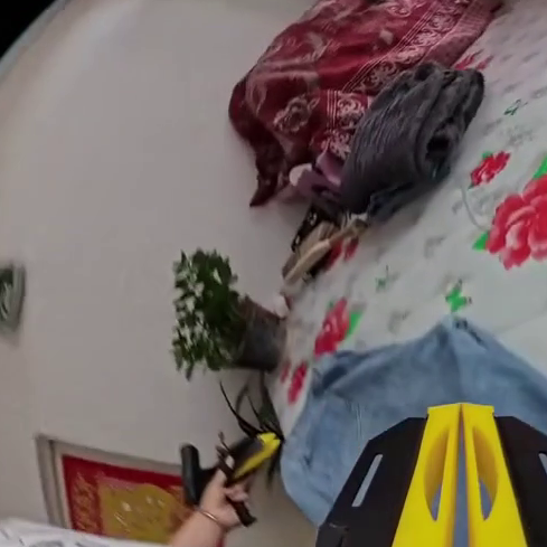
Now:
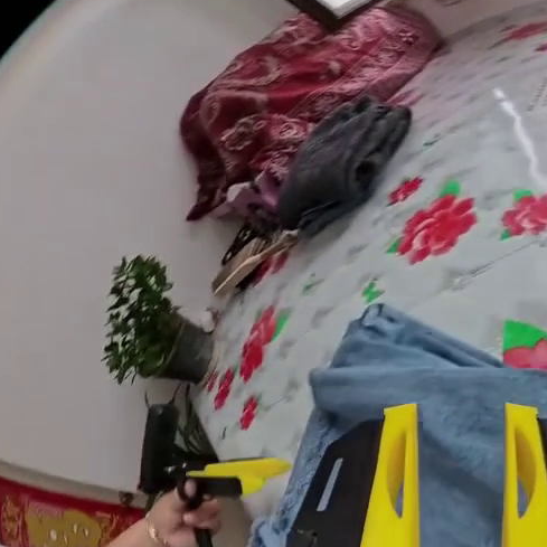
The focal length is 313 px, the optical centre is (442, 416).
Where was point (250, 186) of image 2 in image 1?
[311, 167]
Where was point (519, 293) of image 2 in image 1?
out of view
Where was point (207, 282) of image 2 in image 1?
[277, 268]
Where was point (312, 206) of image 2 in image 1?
[380, 188]
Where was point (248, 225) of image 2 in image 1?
[315, 208]
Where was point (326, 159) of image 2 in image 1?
[390, 135]
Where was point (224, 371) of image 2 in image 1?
[297, 363]
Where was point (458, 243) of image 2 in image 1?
out of view
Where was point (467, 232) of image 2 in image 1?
out of view
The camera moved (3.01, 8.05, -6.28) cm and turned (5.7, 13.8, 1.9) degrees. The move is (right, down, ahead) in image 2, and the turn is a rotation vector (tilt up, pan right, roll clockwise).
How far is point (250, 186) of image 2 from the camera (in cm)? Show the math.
Same point in image 1: (311, 167)
Lens distortion: too large to triangulate
Depth ~ 83.8 cm
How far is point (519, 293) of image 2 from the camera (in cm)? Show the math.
Same point in image 1: out of view, so can't triangulate
Depth ~ 30.4 cm
